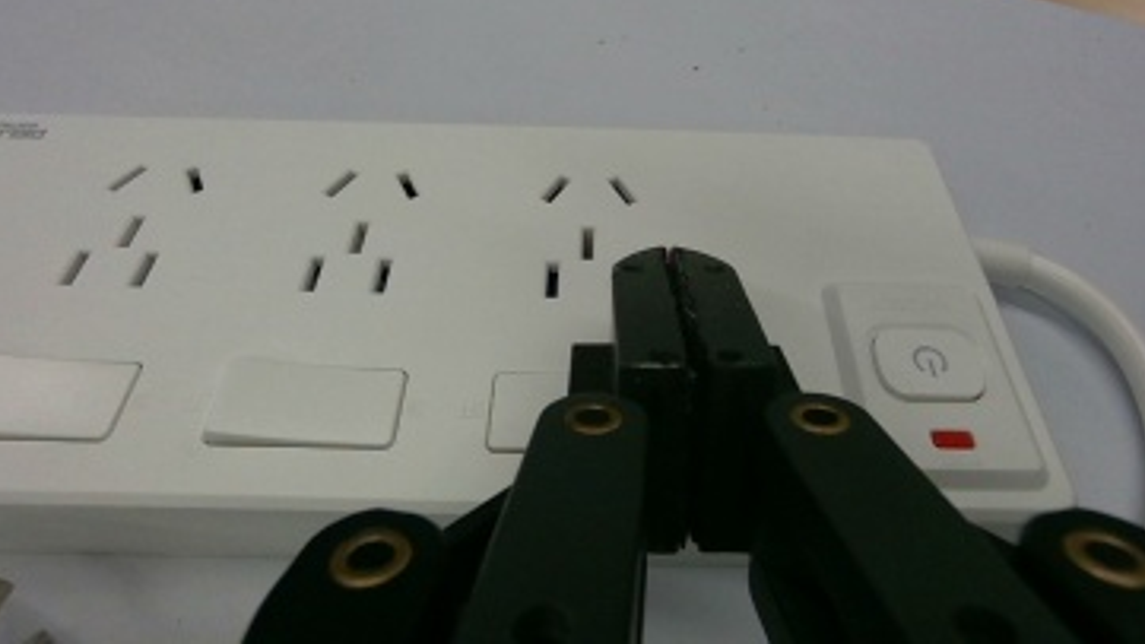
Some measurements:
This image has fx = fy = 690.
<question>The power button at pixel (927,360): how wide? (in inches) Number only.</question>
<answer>0.7</answer>
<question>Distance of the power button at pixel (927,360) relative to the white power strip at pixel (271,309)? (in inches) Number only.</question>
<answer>4.5</answer>
